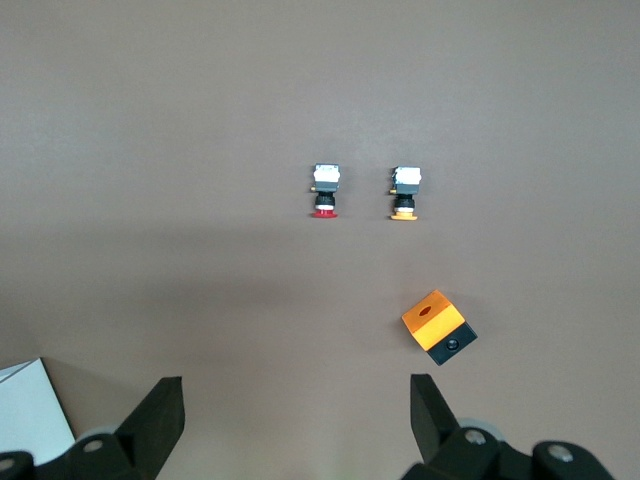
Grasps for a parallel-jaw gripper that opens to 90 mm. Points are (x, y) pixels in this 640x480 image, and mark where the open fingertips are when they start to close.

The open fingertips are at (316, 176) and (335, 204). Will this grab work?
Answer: No

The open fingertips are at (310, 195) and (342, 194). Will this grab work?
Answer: Yes

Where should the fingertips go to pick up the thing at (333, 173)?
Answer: [[309, 190], [343, 191]]

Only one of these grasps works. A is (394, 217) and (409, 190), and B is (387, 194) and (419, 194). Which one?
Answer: B

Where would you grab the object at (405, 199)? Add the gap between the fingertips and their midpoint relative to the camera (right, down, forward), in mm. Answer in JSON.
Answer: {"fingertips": [[384, 193], [421, 193]], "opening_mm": 55, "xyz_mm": [120, -72, 576]}

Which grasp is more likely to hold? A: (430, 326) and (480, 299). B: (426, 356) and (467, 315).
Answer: B

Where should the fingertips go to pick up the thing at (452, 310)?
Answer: [[414, 345], [463, 308]]

